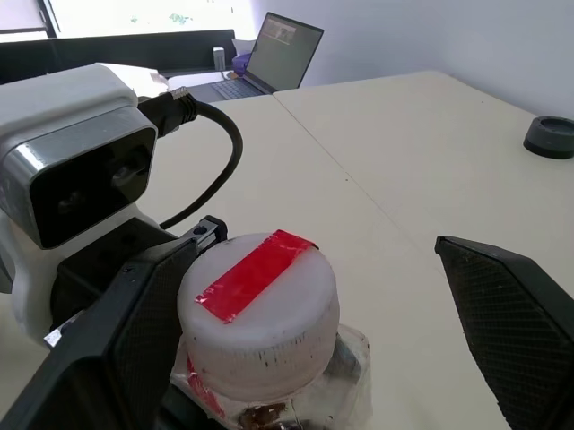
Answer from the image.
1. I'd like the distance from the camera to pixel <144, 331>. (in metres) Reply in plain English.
Its depth is about 0.067m.
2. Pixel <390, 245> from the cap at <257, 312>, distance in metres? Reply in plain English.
About 0.292m.
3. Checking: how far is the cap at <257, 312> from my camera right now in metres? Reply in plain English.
0.080m or so.
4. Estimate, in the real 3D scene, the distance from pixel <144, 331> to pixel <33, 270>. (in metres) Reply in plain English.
That's roughly 0.078m.
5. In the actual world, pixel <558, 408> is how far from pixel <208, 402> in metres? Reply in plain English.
Roughly 0.077m in a straight line.
